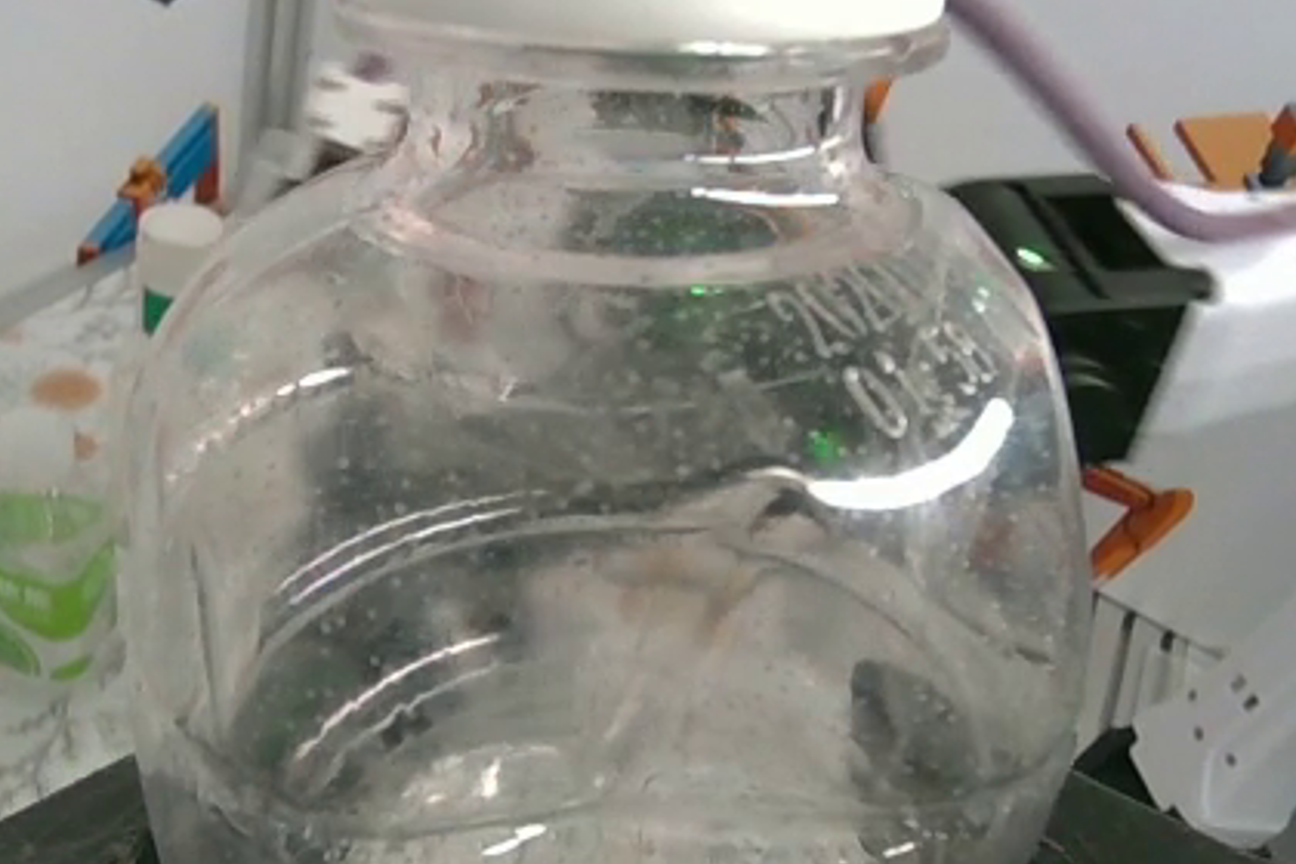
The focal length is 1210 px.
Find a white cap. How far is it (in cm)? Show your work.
Location: (177, 232)
Opposite edges: (154, 292), (189, 206)
Size in pixels = √((189 − 154)² + (292 − 206)²) = 93 px
Actual size ≈ 4.4 cm
Depth = focal length × actual size ÷ size in pixels = 1210 × 4.4 ÷ 93 = 57.2 cm
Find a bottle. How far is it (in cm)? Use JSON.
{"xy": [38, 535], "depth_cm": 53.2}
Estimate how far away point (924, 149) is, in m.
0.779
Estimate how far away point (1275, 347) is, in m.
0.325
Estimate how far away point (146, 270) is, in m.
0.573
